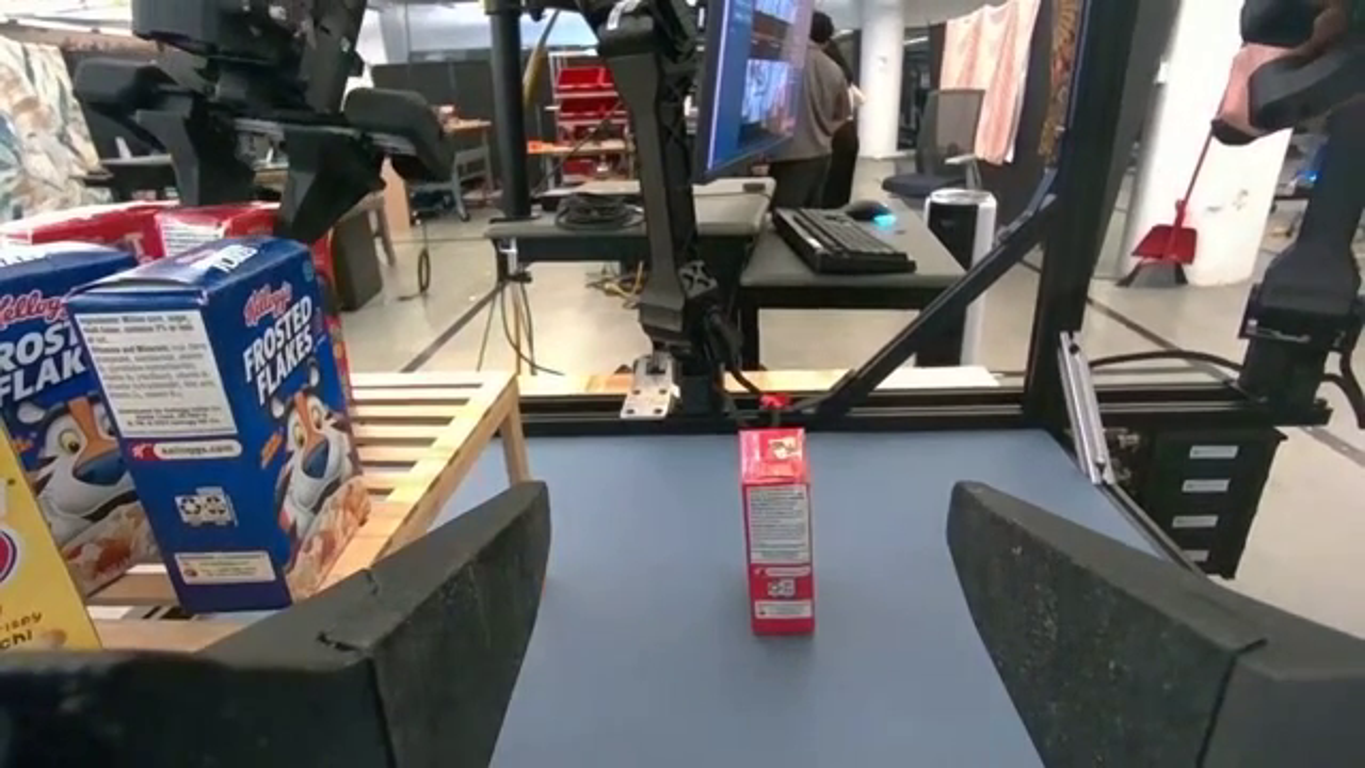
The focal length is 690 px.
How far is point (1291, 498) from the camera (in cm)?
198.1
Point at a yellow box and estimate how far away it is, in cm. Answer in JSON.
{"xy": [45, 619], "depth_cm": 17.5}
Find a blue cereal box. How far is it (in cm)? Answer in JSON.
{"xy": [201, 327], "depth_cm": 20.5}
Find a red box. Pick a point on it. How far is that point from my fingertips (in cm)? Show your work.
Where the fingertips would meet: pixel (752, 511), depth ≈ 11.0 cm
Red box: pixel (775, 470), depth ≈ 41.7 cm
Forward = object depth - fingertip depth = 41.7 - 11.0 = 30.7 cm
Right of the fingertips ≈ 4.2 cm
Down from the fingertips ≈ 2.9 cm
Total distance = √(forward² + right² + down²) = √(30.7² + 4.2² + 2.9²) = 31.1 cm
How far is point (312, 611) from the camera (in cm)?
6.5
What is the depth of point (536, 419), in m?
0.749
